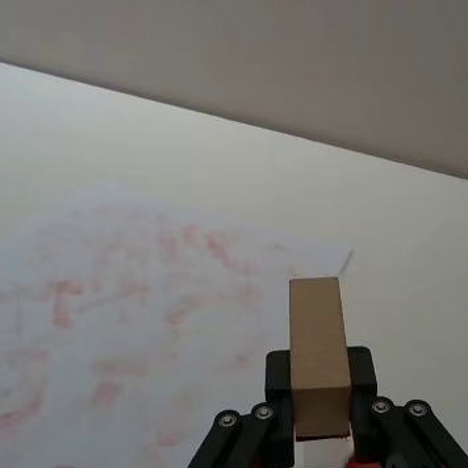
Lengthwise, the stamp comes in at around 5.0 centimetres.
The breadth of the stamp is about 1.7 centimetres.
